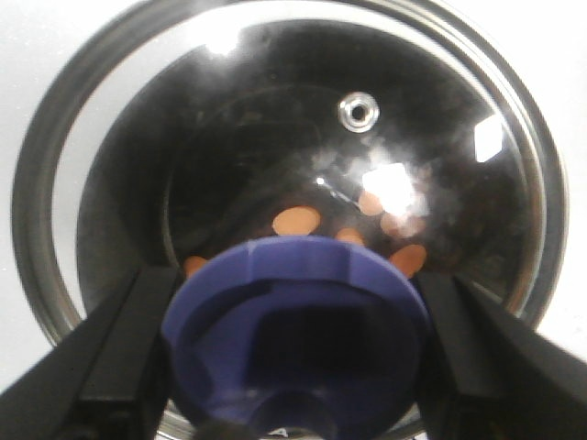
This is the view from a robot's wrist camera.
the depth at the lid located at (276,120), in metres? 0.25 metres.
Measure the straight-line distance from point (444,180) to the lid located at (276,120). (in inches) 4 inches.
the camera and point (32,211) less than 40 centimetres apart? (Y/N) Y.
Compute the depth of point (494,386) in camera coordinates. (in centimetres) 8 centimetres.
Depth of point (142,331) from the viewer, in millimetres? 89 millimetres.
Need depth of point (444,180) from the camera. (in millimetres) 249 millimetres.
